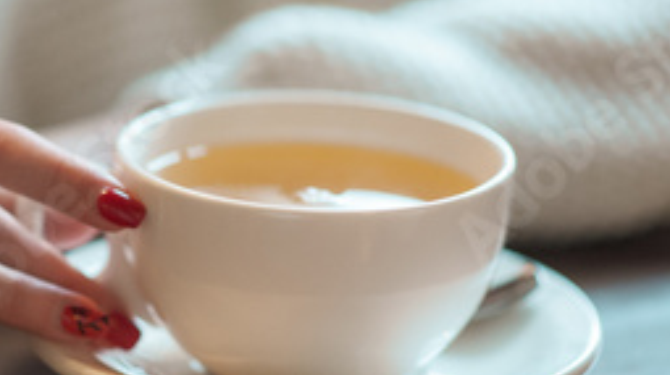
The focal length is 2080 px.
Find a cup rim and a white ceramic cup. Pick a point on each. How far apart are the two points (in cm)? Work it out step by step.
Cup rim: pixel (313, 100), depth ~ 59.1 cm
White ceramic cup: pixel (311, 255), depth ~ 51.6 cm
Gap in the image plane ~ 4.3 cm
Depth gap = 59.1 - 51.6 = 7.5 cm
Straight-line distance = sqrt(gap in the image plane**2 + depth gap**2) = sqrt(4.3**2 + 7.5**2) = 8.6 cm
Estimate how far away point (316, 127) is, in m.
0.592
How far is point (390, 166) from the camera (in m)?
0.581
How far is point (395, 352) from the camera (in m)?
0.533
